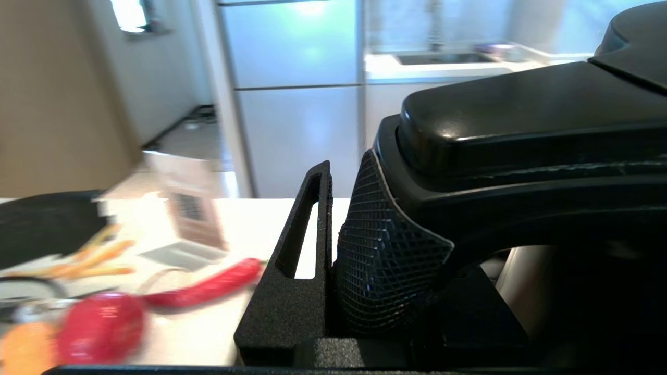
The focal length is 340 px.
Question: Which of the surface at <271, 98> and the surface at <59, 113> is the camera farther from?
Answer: The surface at <59, 113>

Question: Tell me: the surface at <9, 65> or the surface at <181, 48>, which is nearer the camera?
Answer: The surface at <9, 65>

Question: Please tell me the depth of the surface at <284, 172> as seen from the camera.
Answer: About 6.5 ft

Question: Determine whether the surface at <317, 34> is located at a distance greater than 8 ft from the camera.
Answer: No

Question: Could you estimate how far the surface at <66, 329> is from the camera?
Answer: About 1.1 ft

